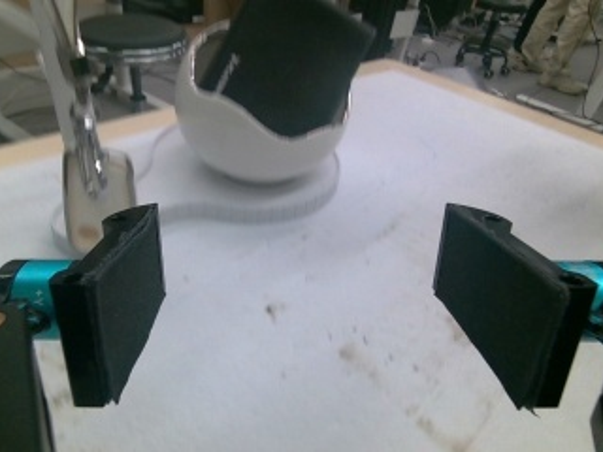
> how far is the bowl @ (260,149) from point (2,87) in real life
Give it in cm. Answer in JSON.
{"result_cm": 222.2}
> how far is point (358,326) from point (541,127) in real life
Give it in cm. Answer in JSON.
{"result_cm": 45.3}
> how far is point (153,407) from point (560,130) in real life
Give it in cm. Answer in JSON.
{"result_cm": 58.6}
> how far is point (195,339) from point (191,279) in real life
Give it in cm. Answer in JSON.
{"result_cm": 4.7}
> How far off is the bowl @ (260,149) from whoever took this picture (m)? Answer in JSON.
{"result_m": 0.282}
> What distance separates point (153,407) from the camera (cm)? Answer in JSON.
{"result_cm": 19.4}
